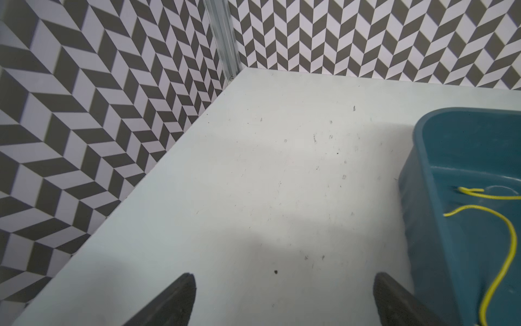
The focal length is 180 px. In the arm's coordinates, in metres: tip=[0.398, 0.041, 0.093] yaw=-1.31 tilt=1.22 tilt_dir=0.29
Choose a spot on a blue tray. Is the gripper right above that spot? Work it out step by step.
Blue tray: pixel (465, 152)
Where the gripper would land: (283, 312)
Gap right in the image ≈ 0.205 m
Gap up in the image ≈ 0.128 m
Image right, in the arm's axes = (cos(yaw), sin(yaw)) = (cos(-1.31), sin(-1.31)) = (0.258, -0.966)
Image up, in the arm's axes = (-sin(yaw), cos(yaw)) = (0.966, 0.258)
Move = gap right * image right + gap up * image up = 0.205 * (0.258, -0.966) + 0.128 * (0.966, 0.258) = (0.177, -0.165) m
New position = tip + move = (0.398, 0.041) + (0.177, -0.165) = (0.575, -0.124) m
Length of the move = sqrt(0.177^2 + (-0.165)^2) = 0.242 m
Lined up (within 0.02 m)? 0.242 >= 0.02, so no
